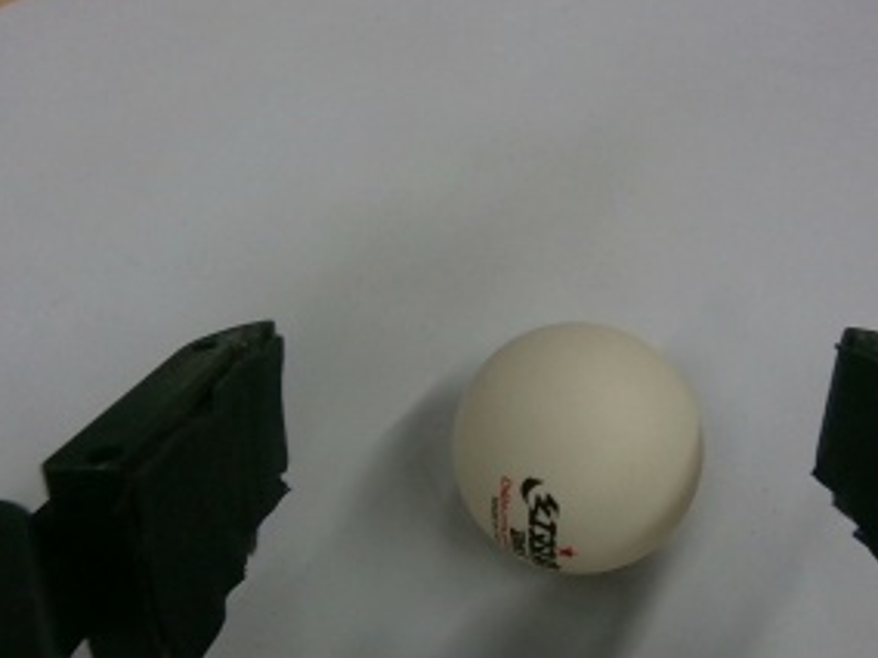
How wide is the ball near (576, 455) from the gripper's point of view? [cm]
Looks like 3.6cm.
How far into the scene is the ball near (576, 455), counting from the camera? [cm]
About 9.2cm from the camera.
